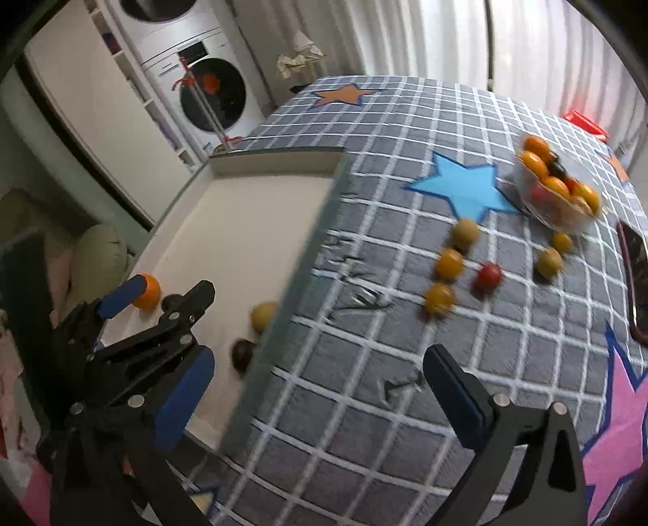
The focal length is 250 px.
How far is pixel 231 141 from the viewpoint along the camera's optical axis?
1110 millimetres

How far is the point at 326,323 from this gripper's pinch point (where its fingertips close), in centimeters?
5.1

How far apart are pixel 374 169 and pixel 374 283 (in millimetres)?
142

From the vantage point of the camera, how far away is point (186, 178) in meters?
0.89

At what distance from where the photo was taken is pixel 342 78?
0.45 metres

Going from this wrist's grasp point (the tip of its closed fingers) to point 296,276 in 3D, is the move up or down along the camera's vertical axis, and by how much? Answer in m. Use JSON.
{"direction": "up", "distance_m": 0.036}

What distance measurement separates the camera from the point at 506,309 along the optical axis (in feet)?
0.48

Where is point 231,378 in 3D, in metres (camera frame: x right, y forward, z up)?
(-0.067, 0.174, -0.079)

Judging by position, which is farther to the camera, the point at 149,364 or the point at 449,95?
the point at 449,95

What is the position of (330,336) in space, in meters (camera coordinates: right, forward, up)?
(0.009, 0.175, -0.043)

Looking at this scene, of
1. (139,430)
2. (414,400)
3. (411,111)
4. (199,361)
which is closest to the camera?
(139,430)

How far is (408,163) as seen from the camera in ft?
0.81

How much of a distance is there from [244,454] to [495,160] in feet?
1.29

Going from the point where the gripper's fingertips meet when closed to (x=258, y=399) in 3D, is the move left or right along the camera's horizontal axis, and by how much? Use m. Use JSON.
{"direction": "left", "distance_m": 0.043}

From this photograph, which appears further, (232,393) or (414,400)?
(232,393)

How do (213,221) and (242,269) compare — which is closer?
(242,269)

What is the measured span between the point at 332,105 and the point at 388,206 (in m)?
0.29

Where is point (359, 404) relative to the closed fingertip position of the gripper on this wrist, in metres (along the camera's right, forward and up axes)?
(0.026, 0.019, -0.048)

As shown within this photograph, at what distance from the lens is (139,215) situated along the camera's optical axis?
2.526ft

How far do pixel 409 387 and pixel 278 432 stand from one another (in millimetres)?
95

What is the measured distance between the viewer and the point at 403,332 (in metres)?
0.16

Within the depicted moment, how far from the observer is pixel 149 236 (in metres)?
0.25

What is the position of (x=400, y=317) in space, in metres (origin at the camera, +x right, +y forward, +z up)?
(0.059, 0.170, -0.030)

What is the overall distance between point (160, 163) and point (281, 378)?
968 mm

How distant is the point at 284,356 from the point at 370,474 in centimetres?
10.6

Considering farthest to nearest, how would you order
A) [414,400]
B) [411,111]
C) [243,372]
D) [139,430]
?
[411,111] → [243,372] → [414,400] → [139,430]

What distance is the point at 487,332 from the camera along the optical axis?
0.14 metres
